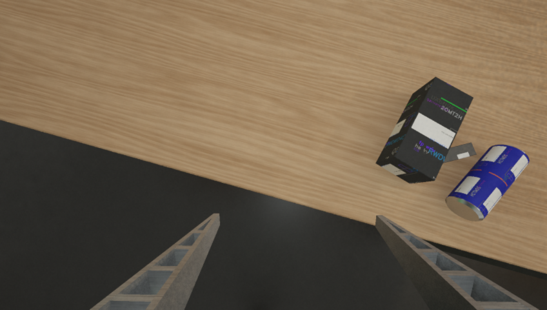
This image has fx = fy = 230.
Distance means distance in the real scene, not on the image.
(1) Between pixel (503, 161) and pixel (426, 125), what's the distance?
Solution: 5 inches
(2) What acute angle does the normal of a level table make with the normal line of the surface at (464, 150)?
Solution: 0 degrees
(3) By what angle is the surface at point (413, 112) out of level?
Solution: 89 degrees
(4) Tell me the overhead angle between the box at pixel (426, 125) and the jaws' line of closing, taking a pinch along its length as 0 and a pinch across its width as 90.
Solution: 58 degrees
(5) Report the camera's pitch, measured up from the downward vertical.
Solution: 12 degrees
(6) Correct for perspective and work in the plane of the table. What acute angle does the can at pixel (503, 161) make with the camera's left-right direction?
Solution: 44 degrees
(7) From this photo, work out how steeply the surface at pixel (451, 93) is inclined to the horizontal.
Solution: 0 degrees
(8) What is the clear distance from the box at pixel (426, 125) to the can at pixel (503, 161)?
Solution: 2 inches
